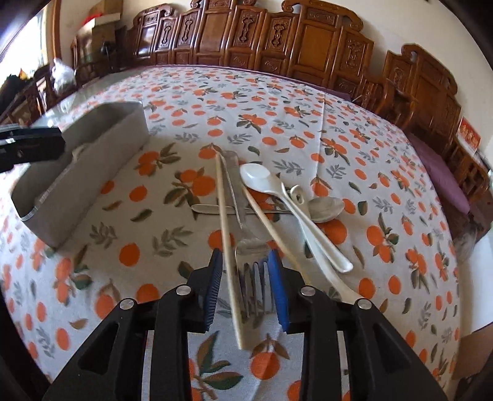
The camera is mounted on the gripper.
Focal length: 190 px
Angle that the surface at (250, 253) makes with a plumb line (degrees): 89
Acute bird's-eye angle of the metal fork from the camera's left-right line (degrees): 81
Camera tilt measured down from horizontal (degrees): 50
